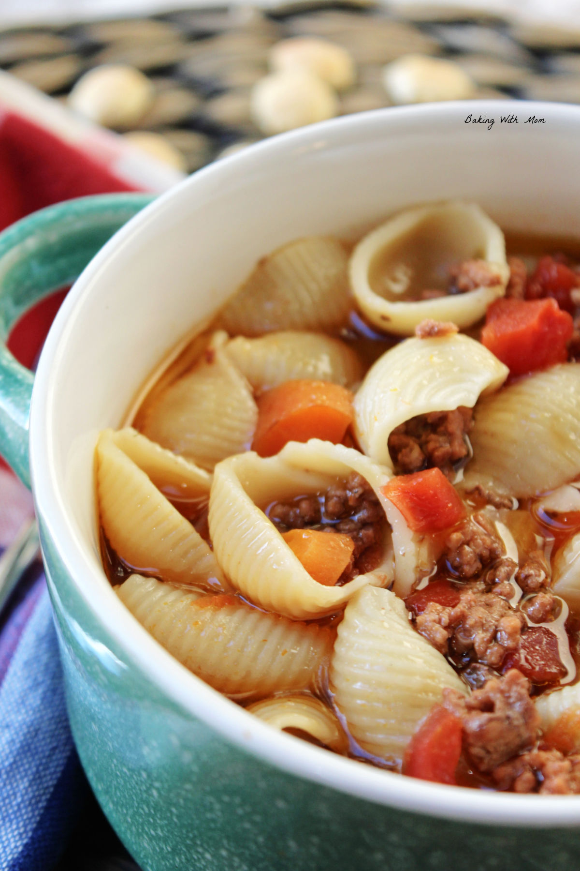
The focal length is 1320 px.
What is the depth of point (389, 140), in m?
0.239
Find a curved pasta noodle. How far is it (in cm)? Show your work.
Location: (229, 639)
Endpoints: (118, 596), (318, 672)
Size in pixels = sqrt((318 - 118)**2 + (672 - 596)**2) = 214 px
Actual size ~ 3.2 cm
Depth = focal length * actual size / size in pixels = 1320 * 3.2 / 214 = 19.7 cm
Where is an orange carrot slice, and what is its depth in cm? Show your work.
Location: (302, 414)
Endpoints: (255, 427), (351, 400)
Size in pixels = sqrt((351 - 255)**2 + (427 - 400)**2) = 100 px
Actual size ~ 1.7 cm
Depth = focal length * actual size / size in pixels = 1320 * 1.7 / 100 = 22.4 cm
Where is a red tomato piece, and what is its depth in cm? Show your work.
Location: (527, 334)
Endpoints: (483, 328), (571, 338)
Size in pixels = sqrt((571 - 483)**2 + (338 - 328)**2) = 89 px
Actual size ~ 1.6 cm
Depth = focal length * actual size / size in pixels = 1320 * 1.6 / 89 = 23.7 cm
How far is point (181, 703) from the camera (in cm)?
16.4
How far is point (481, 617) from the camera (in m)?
0.203
